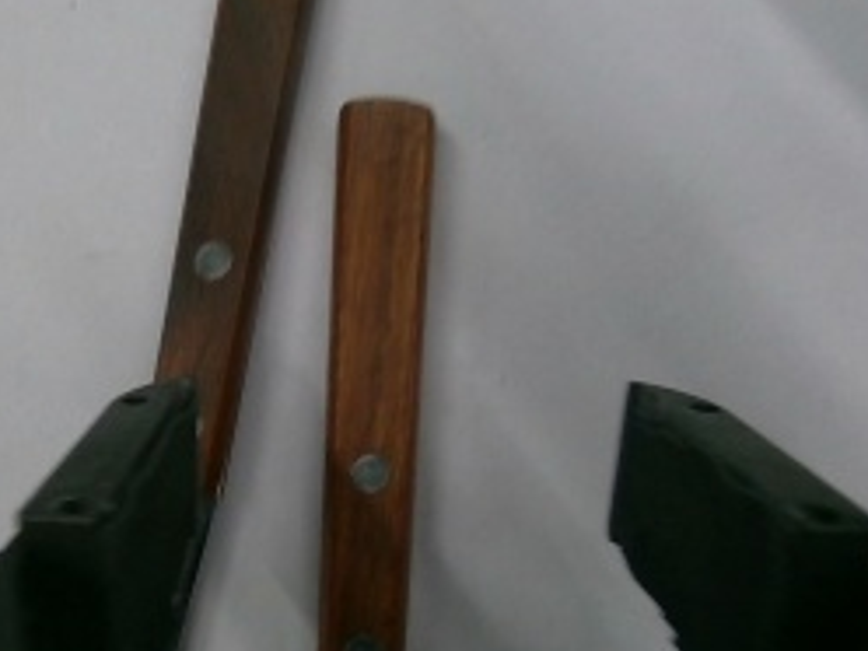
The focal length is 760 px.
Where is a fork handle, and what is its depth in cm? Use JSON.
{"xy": [236, 218], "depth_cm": 12.3}
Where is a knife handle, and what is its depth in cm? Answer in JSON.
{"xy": [376, 390], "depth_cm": 11.7}
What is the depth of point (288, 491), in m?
0.126
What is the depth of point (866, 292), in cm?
12.7
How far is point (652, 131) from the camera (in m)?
0.132
